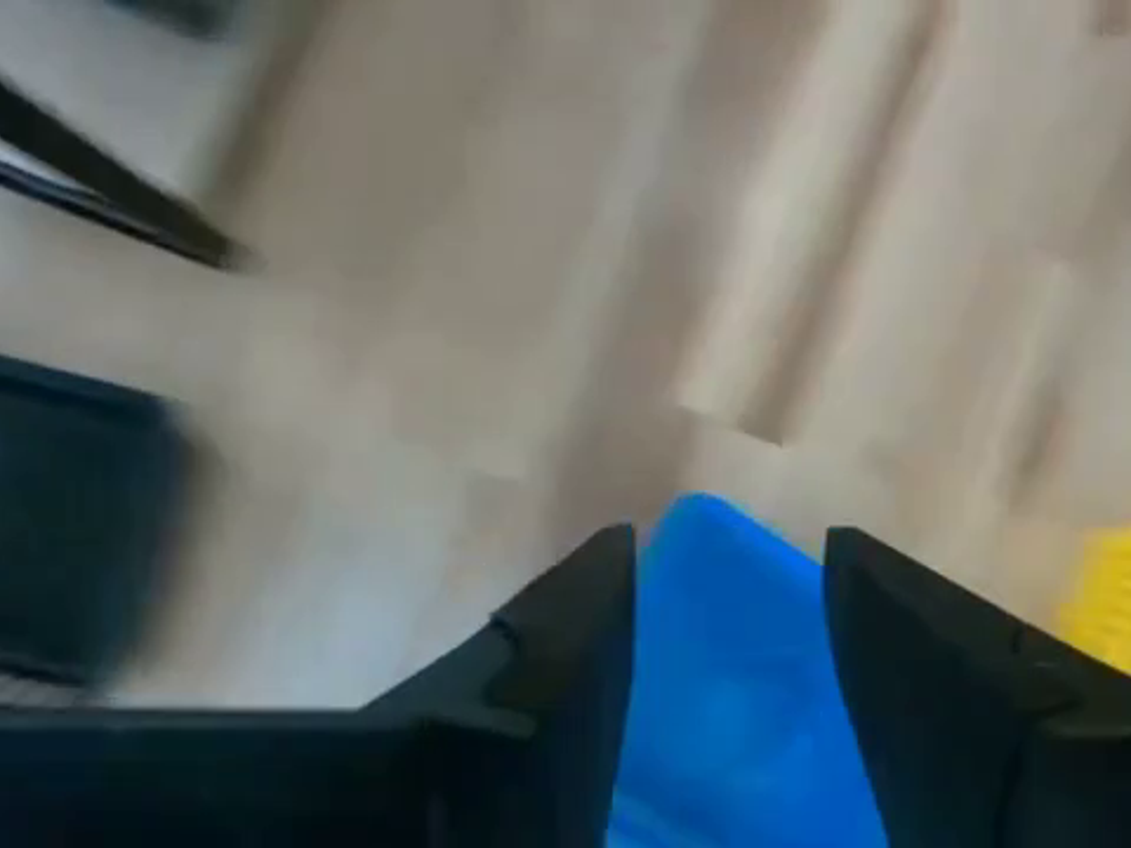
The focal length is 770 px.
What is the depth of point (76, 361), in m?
0.248
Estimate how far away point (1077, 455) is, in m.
0.310
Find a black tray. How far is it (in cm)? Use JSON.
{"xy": [48, 448], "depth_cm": 24.6}
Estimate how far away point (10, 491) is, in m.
0.244
